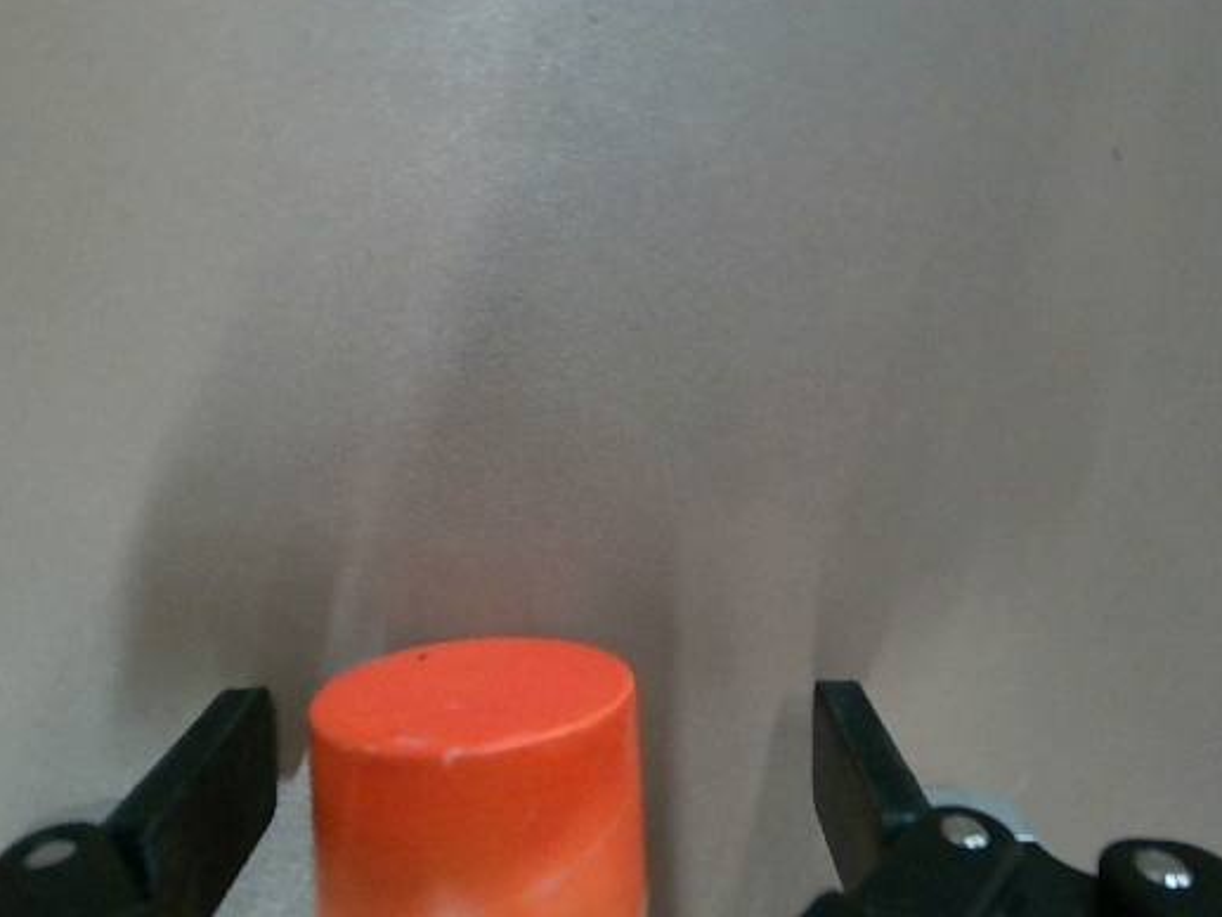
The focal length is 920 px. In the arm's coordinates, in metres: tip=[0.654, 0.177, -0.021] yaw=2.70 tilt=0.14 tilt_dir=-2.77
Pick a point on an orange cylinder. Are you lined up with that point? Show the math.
Orange cylinder: pixel (476, 778)
Going straight down, the gripper lands at: (547, 706)
Offset right in the picture ≈ -0.010 m
Offset up in the picture ≈ 0.010 m, after correcting for the viewing angle (in raw pixels, the point is below the landing spot)
Picture right, in the arm's axes = (cos(yaw), sin(yaw)) = (cos(2.70), sin(2.70)) = (-0.904, 0.427)
Picture up, in the arm's axes = (-sin(yaw), cos(yaw)) = (-0.427, -0.904)
Move = offset right × picture right + offset up × picture up = -0.010 × (-0.904, 0.427) + 0.010 × (-0.427, -0.904) = (0.005, -0.013) m
Target = tip + move = (0.654, 0.177) + (0.005, -0.013) = (0.659, 0.164) m
Distance to move = √(0.005² + (-0.013)²) = 0.014 m
Lined up (within 0.02 m)? 0.014 < 0.02, so yes
